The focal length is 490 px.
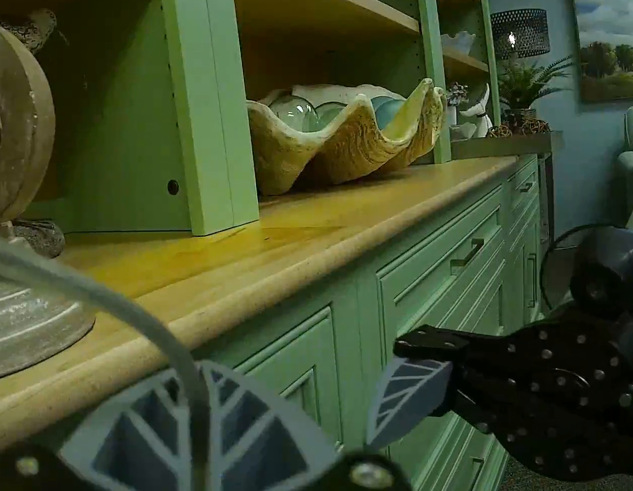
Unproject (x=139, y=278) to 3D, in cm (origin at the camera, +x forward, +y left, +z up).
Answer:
(32.9, 12.1, -2.4)

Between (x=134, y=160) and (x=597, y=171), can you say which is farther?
(x=597, y=171)

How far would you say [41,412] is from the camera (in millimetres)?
164

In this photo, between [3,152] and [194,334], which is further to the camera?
[194,334]

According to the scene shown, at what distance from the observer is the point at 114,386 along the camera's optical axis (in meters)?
0.197

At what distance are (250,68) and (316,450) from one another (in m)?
1.039

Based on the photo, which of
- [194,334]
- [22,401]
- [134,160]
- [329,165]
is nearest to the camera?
[22,401]

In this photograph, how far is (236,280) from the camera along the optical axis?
0.306 m

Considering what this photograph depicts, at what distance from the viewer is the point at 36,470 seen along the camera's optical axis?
0.232ft

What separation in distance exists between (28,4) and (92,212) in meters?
0.261

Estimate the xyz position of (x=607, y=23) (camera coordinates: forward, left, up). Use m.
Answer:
(3.011, -1.824, 1.339)

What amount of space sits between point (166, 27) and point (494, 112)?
70.00 inches

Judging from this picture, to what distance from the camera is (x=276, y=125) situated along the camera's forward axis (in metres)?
0.738

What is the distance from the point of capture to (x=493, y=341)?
0.859 feet

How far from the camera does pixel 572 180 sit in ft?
10.924

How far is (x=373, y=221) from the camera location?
1.608 ft

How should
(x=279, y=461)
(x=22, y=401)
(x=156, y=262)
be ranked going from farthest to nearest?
1. (x=156, y=262)
2. (x=22, y=401)
3. (x=279, y=461)

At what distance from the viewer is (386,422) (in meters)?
0.203

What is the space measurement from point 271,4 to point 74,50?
39.1cm

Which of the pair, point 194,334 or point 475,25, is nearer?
point 194,334

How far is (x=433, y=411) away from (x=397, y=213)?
30.4 centimetres

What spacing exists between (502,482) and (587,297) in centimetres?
121.4

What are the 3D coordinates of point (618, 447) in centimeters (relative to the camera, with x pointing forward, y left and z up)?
(22.3, -13.8, -9.0)
